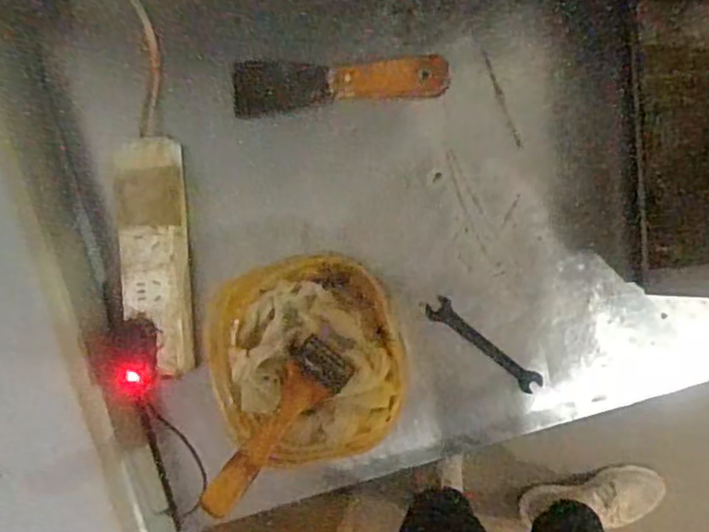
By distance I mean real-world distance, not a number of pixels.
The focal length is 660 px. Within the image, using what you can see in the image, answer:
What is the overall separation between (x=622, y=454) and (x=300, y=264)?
90.1 centimetres

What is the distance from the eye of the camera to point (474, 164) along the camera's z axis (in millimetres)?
564

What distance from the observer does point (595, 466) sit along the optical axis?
1.20m

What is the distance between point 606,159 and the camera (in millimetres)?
545

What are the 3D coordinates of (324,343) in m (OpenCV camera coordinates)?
(-0.024, 0.061, 0.525)

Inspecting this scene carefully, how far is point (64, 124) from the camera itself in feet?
1.94

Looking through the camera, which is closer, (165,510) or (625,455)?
(165,510)

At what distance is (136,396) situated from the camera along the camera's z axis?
1.840ft

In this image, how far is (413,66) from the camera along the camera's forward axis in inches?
22.25

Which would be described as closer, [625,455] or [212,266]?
[212,266]

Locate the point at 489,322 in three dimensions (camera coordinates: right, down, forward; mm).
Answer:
(113, 47, 555)

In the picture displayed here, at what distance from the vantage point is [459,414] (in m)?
0.57

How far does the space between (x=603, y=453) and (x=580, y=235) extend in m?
0.79

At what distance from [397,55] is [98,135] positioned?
0.28 meters

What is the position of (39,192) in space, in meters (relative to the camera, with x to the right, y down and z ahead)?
(-0.256, -0.060, 0.547)

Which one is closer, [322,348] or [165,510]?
[322,348]

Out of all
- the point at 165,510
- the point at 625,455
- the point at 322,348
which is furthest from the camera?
the point at 625,455

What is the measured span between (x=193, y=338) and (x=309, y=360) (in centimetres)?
11.1

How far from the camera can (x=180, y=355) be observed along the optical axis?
557 millimetres

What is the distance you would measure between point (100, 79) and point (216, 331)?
26.3cm

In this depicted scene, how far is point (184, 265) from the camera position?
562mm

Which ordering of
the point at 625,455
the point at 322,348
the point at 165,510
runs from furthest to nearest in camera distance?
the point at 625,455, the point at 165,510, the point at 322,348

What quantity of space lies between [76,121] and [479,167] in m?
0.36
